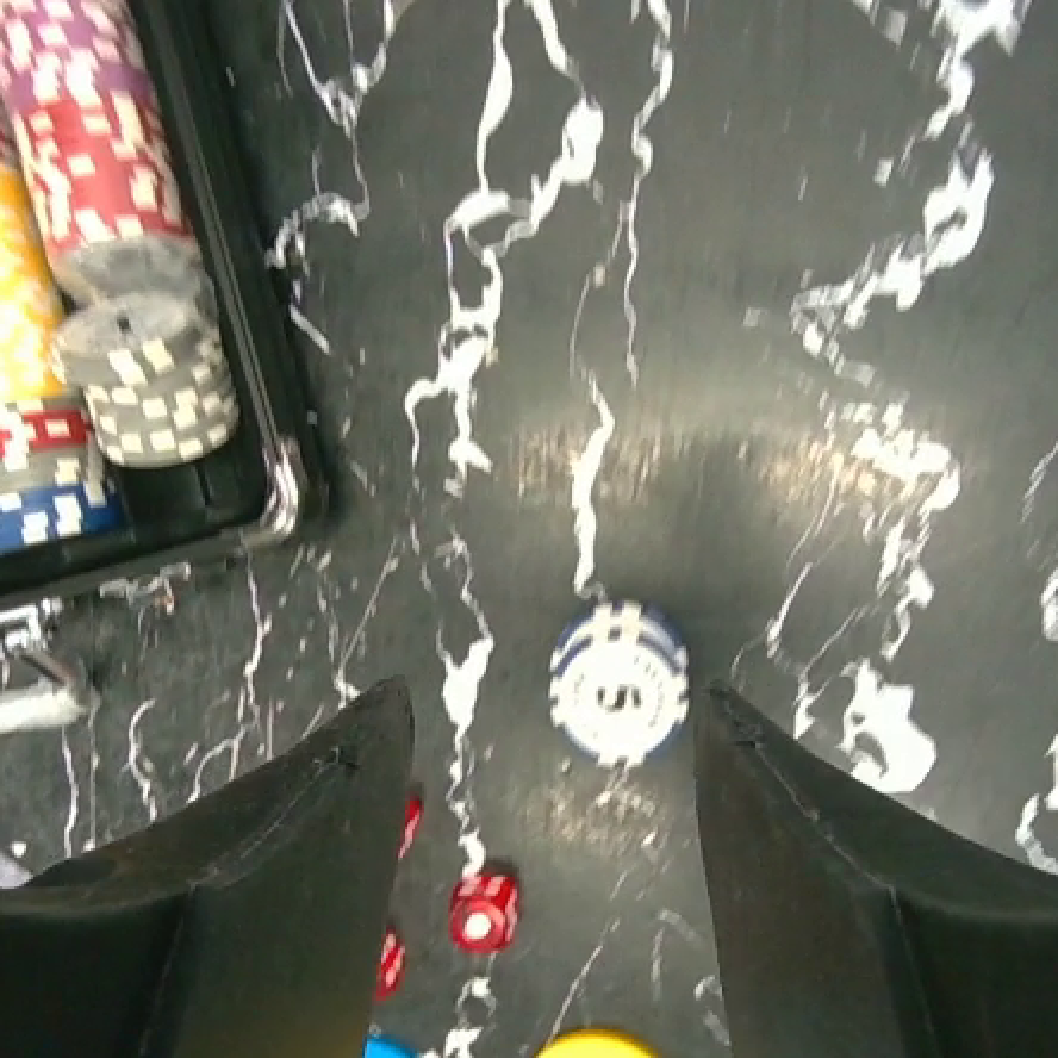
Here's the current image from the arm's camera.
Q1. For a two-finger grasp, how wide is the red die seen at <487, 899>? (Unit: inches) Just the number.
A1. 0.8

Q2. Depth of the red die seen at <487, 899> from the viewer? (Unit: inches) Just the number.
A2. 11.0

